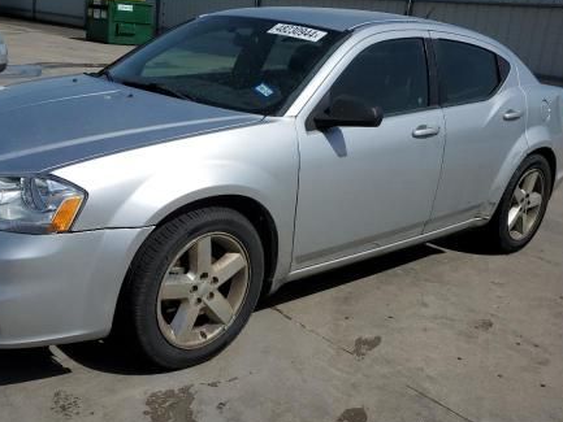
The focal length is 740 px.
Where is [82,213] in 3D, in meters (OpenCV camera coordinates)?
(-0.74, 0.01, 2.70)

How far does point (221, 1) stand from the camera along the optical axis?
78.3 ft

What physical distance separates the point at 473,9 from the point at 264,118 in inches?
587

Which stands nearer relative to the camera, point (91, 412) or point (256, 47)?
point (91, 412)

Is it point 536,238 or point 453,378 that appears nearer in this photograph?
point 453,378

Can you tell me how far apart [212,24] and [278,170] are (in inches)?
57.6

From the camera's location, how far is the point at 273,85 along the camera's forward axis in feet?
12.1

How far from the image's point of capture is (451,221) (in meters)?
4.65

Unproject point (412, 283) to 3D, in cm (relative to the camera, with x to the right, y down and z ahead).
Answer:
(81, 45, 465)

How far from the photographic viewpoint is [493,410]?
3.29 metres

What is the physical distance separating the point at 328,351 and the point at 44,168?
1677 mm

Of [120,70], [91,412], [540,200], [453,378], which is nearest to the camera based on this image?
[91,412]

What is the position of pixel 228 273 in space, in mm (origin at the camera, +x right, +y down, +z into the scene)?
(-239, 278, 3275)

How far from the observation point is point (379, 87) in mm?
4000

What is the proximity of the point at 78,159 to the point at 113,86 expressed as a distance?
49.5 inches

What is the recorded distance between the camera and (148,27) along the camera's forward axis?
73.9 ft

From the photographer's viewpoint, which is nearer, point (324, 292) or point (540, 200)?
point (324, 292)

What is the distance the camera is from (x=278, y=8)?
4.59 metres

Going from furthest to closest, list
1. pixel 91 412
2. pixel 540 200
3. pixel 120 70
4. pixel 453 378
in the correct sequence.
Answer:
pixel 540 200 → pixel 120 70 → pixel 453 378 → pixel 91 412

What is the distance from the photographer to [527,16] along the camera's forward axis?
1612cm

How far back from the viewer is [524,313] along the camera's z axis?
4.41 metres

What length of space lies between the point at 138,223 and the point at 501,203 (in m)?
3.01

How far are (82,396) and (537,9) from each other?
15189mm
